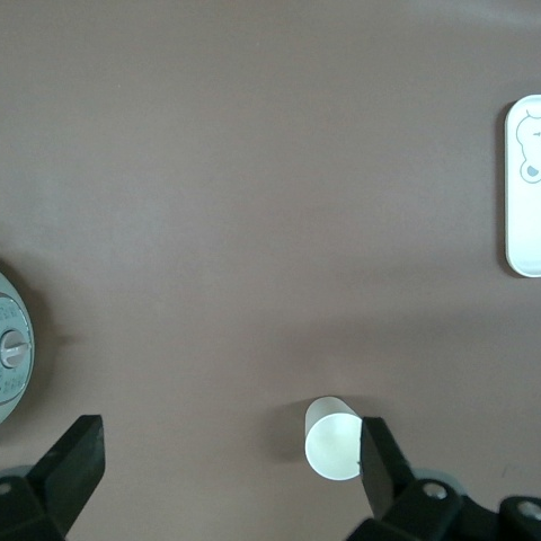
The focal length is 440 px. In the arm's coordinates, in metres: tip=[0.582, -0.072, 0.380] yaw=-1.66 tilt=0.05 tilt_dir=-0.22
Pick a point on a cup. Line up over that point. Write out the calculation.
Cup: at (331, 422)
Going straight down, the gripper lands at: (250, 312)
Error right in the image ~ 0.088 m
Error up in the image ~ -0.112 m
Image right, in the arm's axes = (cos(yaw), sin(yaw)) = (cos(-1.66), sin(-1.66)) = (-0.089, -0.996)
Image up, in the arm's axes = (-sin(yaw), cos(yaw)) = (0.996, -0.089)
Move = error right * image right + error up * image up = 0.088 * (-0.089, -0.996) + (-0.112) * (0.996, -0.089) = (-0.119, -0.078) m
Target = tip + move = (0.582, -0.072) + (-0.119, -0.078) = (0.463, -0.150) m
Distance to move = sqrt((-0.119)**2 + (-0.078)**2) = 0.142 m
Lined up already (within 0.02 m)? 0.142 >= 0.02, so no
